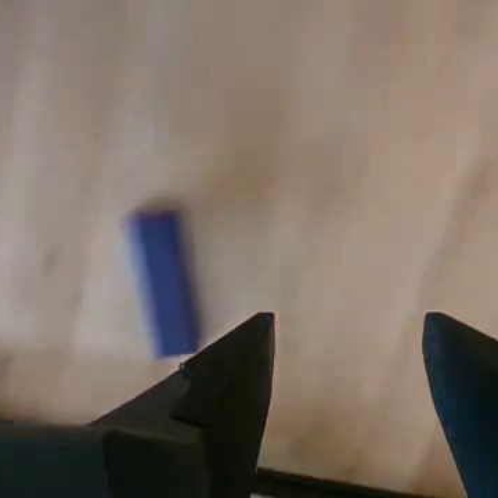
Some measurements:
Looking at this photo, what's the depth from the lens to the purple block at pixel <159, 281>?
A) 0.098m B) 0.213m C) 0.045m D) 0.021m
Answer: B) 0.213m
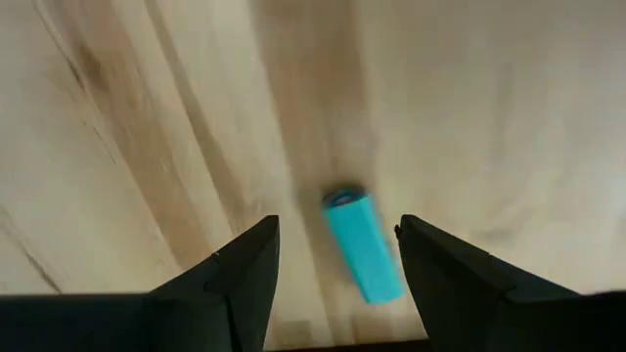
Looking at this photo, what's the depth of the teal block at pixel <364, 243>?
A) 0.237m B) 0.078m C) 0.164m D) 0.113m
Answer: C) 0.164m
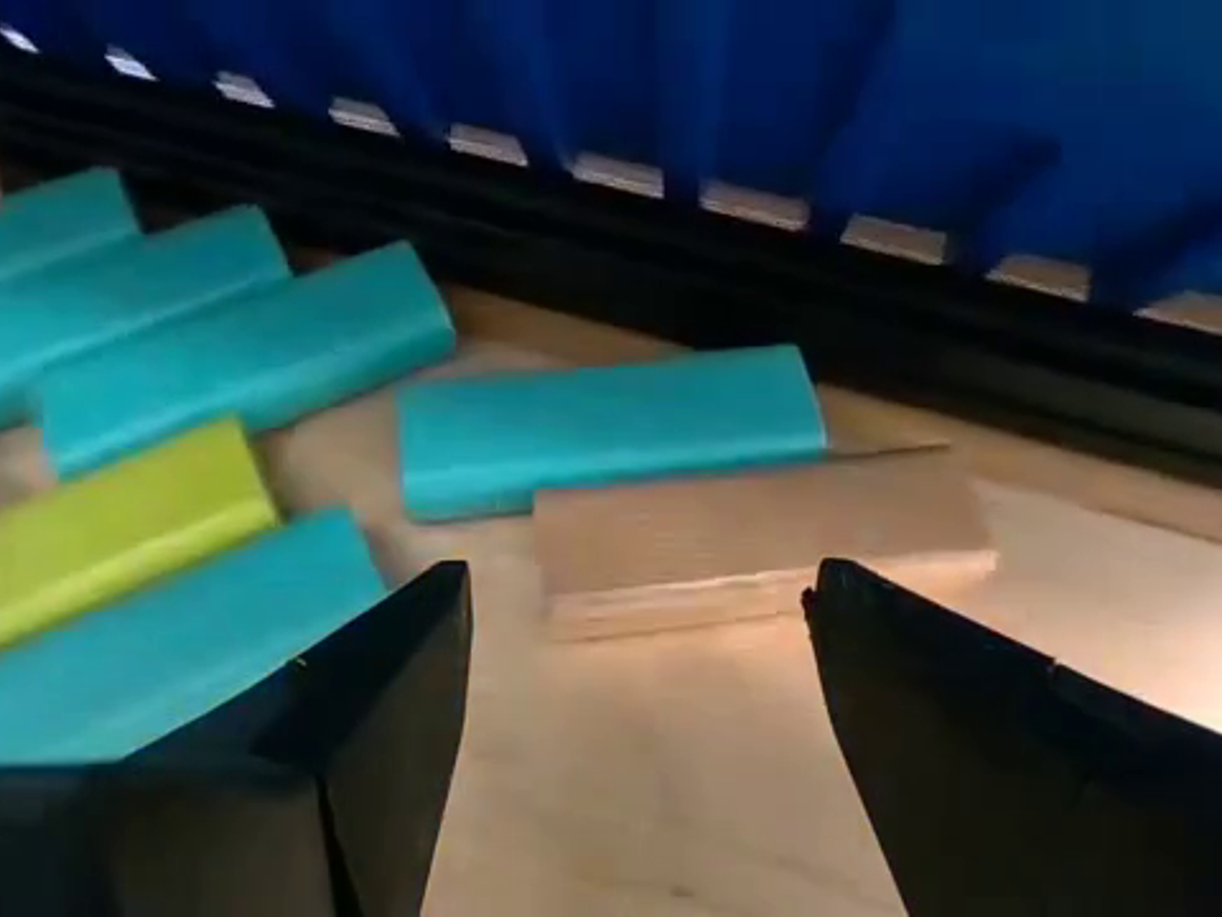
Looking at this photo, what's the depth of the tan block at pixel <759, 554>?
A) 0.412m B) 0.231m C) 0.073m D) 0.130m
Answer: D) 0.130m
